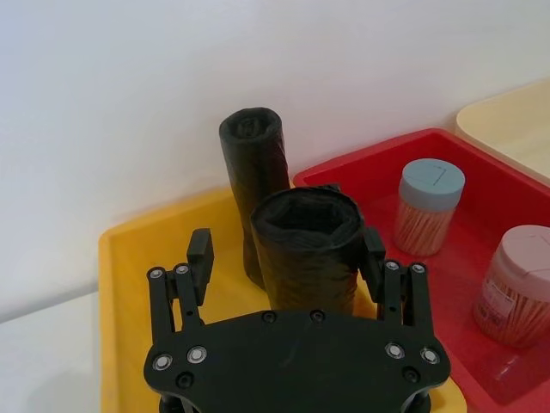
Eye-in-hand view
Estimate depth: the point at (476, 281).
Somewhere near 12.5 inches.
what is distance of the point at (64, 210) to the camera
I'd say 12.2 inches.
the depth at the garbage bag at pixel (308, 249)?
The camera is 6.0 inches from the garbage bag at pixel (308, 249).
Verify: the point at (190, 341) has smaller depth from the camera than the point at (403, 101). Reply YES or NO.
YES
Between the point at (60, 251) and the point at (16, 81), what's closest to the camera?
Should be the point at (16, 81).
